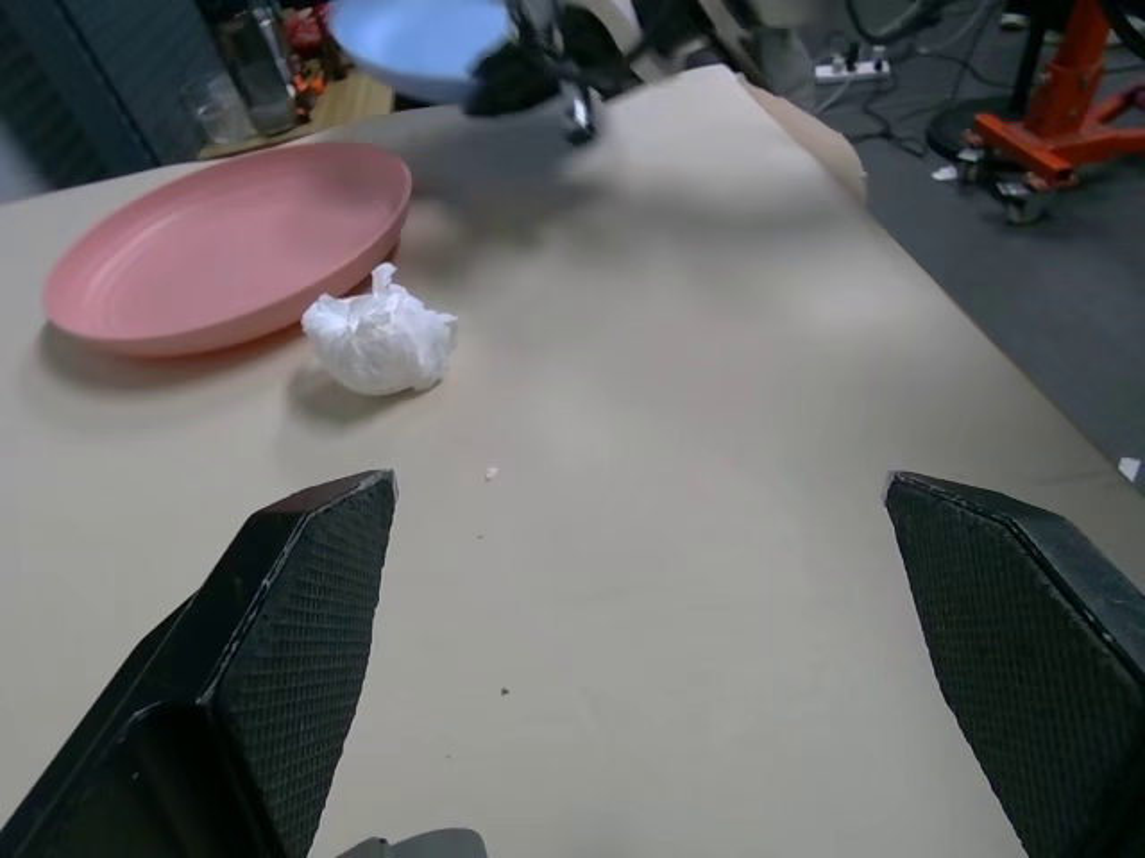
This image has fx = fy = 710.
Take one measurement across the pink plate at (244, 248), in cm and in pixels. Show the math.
True size ≈ 18.9 cm
Edges: (47, 314), (410, 193)
Size in pixels = √((410 - 47)² + (314 - 193)²) = 383 px
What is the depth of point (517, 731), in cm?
18.4
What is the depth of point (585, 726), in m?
0.182
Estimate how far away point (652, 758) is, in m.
0.173
